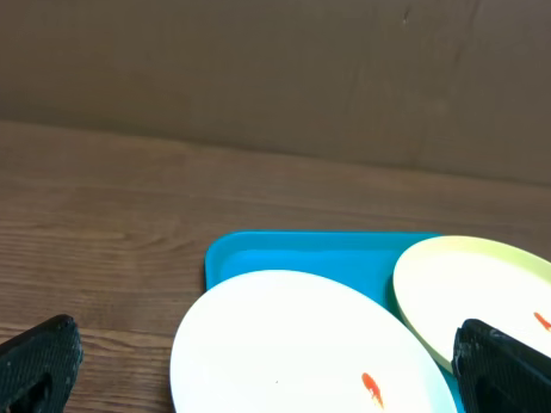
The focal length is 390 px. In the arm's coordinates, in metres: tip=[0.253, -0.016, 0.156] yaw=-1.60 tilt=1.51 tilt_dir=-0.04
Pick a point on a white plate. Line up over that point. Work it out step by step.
White plate: pixel (302, 346)
Where the gripper would land: below the image
Gap right in the image ≈ 0.052 m
Gap up in the image ≈ 0.127 m
Image right, in the arm's axes = (cos(yaw), sin(yaw)) = (cos(-1.60), sin(-1.60)) = (-0.029, -1.000)
Image up, in the arm's axes = (-sin(yaw), cos(yaw)) = (1.000, -0.029)
Move = gap right · image right + gap up · image up = 0.052 · (-0.029, -1.000) + 0.127 · (1.000, -0.029) = (0.125, -0.056) m
Target = tip + move = (0.253, -0.016) + (0.125, -0.056) = (0.378, -0.072) m
Distance to move = √(0.125² + (-0.056)²) = 0.137 m
Lined up already (within 0.02 m)? 0.137 ≥ 0.02, so no
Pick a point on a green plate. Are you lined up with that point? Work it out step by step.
Green plate: pixel (505, 299)
Where the gripper would land: below the image
Gap right in the image ≈ 0.250 m
Gap up in the image ≈ 0.200 m
Image right, in the arm's axes = (cos(yaw), sin(yaw)) = (cos(-1.60), sin(-1.60)) = (-0.029, -1.000)
Image up, in the arm's axes = (-sin(yaw), cos(yaw)) = (1.000, -0.029)
Move = gap right · image right + gap up · image up = 0.250 · (-0.029, -1.000) + 0.200 · (1.000, -0.029) = (0.193, -0.256) m
Target = tip + move = (0.253, -0.016) + (0.193, -0.256) = (0.446, -0.272) m
Distance to move = √(0.193² + (-0.256)²) = 0.321 m
Lined up (within 0.02 m)? 0.321 ≥ 0.02, so no
